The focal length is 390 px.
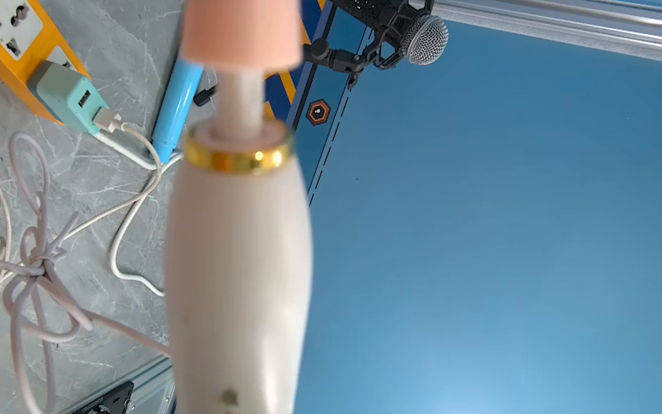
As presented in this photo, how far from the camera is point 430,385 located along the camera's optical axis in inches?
28.67

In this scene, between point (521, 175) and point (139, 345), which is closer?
point (139, 345)

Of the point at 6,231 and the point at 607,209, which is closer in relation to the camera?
the point at 6,231

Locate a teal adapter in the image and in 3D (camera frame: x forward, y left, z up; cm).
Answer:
(66, 95), at (24.4, 18.4, 7.5)

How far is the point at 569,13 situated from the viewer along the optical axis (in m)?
0.704

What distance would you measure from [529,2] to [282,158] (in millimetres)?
761

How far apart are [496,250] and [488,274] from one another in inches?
1.55

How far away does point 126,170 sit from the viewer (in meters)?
0.426

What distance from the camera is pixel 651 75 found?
27.78 inches

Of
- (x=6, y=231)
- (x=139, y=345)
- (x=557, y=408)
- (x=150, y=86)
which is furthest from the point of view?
(x=557, y=408)

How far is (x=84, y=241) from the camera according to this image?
0.391 meters

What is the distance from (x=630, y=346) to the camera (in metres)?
0.687

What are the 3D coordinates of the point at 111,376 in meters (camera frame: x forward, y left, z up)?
(0.527, 0.344, -0.251)

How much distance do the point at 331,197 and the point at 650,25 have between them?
1.606 feet

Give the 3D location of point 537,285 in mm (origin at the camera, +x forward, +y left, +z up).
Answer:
(710, -318, -123)

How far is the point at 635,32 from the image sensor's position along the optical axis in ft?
2.278

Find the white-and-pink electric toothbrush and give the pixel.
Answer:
(238, 297)

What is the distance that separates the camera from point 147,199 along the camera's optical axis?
48.5cm

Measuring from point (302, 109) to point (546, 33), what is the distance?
390 mm
